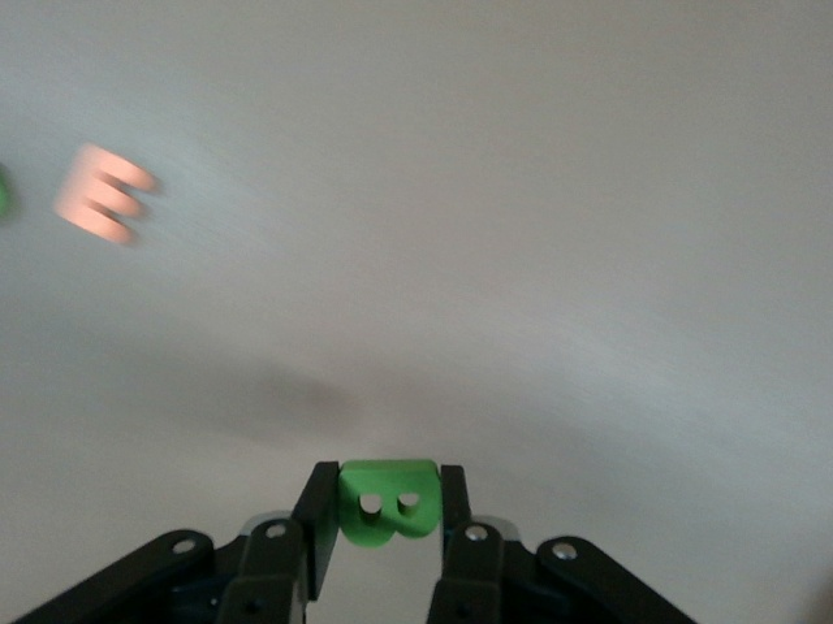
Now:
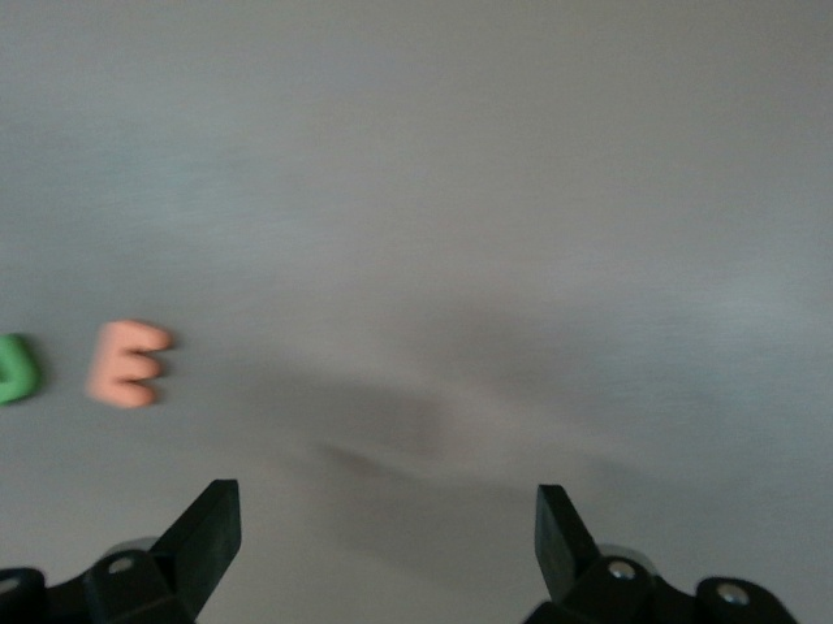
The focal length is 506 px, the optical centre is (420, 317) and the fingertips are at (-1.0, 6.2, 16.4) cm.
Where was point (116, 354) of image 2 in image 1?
[93, 175]
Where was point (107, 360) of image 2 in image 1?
[83, 178]
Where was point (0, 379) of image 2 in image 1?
out of view
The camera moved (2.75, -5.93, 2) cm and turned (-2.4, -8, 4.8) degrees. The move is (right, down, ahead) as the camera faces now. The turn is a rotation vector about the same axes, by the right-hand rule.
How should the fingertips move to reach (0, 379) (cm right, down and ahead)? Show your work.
Match in image 1: out of view, so can't triangulate
Depth ≈ 19.5 cm
Right of the camera ≈ -16.4 cm
Down from the camera ≈ 2.4 cm
From the fingertips = (right, down, depth) − fingertips = (-16.4, 2.4, 19.5) − (-1.0, 6.2, 16.4) = (-15.4, -3.8, 3.1) cm
Between the fingers? no
